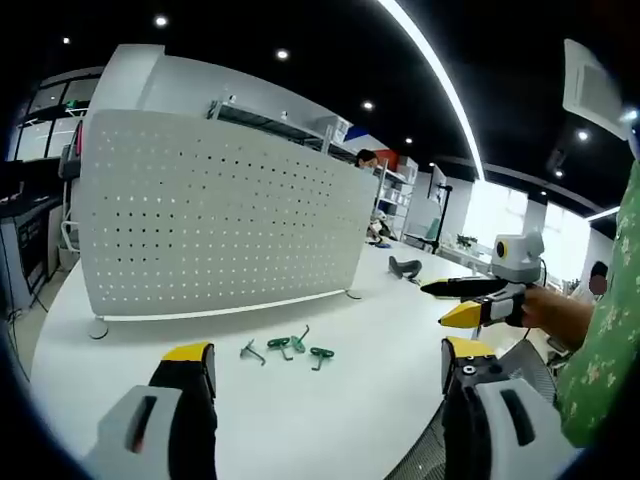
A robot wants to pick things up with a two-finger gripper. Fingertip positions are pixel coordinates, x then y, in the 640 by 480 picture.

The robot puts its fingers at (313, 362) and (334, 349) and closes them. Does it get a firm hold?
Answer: Yes

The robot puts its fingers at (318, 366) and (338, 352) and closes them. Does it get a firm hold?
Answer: No

